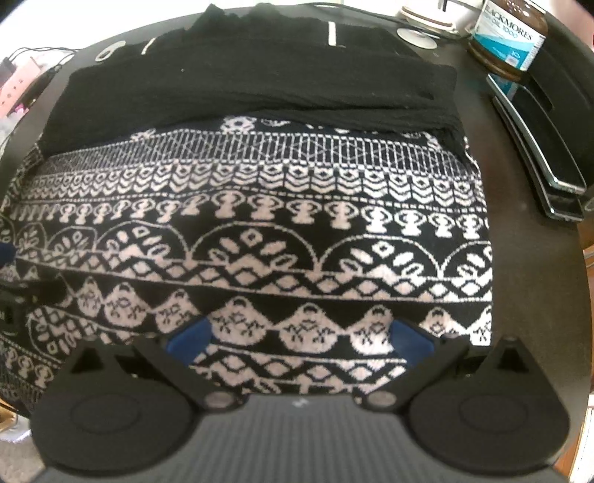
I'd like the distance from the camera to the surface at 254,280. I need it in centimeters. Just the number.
13.2
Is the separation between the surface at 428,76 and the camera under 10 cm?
No
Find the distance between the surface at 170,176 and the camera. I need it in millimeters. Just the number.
153
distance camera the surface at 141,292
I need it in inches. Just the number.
5.0
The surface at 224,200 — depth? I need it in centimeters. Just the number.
14.7
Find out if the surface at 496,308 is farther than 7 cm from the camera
Yes
